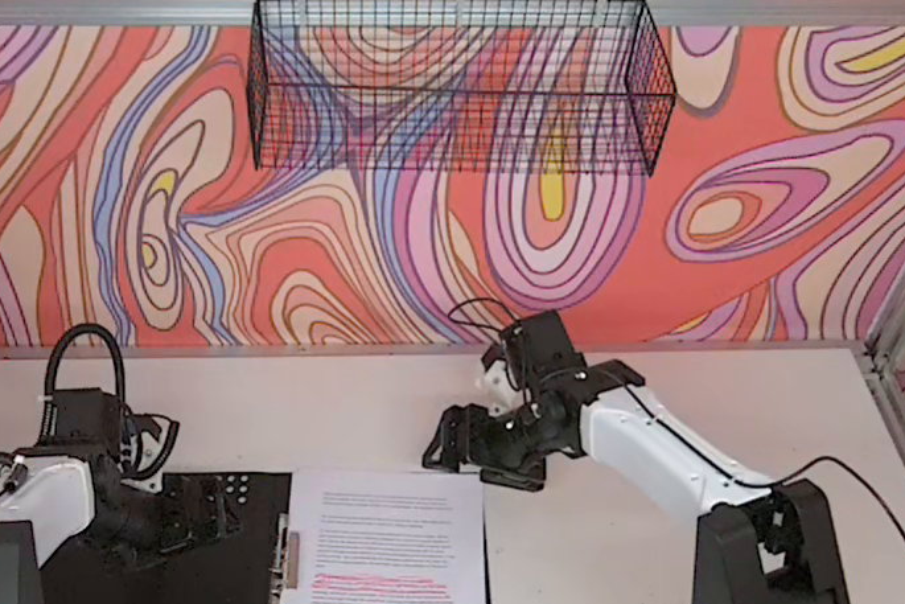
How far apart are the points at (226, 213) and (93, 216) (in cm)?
15.5
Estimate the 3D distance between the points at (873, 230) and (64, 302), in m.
0.993
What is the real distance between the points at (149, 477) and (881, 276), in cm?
92.9
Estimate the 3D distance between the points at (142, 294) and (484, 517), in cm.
51.0
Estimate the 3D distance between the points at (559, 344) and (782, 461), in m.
0.394
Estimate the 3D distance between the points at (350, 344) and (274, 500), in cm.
28.8
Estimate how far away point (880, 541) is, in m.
0.673
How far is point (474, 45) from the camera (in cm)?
99.1
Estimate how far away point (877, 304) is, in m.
1.243
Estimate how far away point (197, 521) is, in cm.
92.0
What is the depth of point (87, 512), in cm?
74.9
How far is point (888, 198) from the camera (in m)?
1.124
